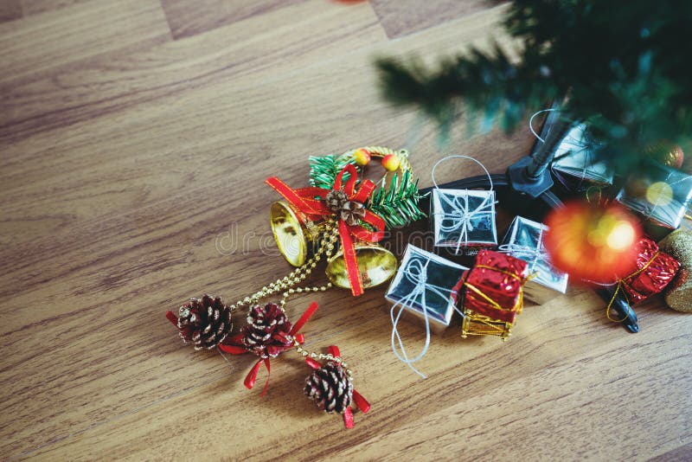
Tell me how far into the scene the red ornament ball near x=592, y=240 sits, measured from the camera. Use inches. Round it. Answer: Approx. 11 in.
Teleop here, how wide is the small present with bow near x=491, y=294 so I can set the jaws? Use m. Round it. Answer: Approx. 0.03 m.
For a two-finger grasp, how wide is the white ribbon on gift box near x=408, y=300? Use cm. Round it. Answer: Approx. 3 cm.
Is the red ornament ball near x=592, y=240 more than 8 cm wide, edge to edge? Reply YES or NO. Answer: NO.
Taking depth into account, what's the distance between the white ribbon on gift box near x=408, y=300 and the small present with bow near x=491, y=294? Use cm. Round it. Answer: Approx. 4 cm.
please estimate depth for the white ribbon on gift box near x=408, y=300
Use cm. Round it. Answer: Approx. 27 cm.
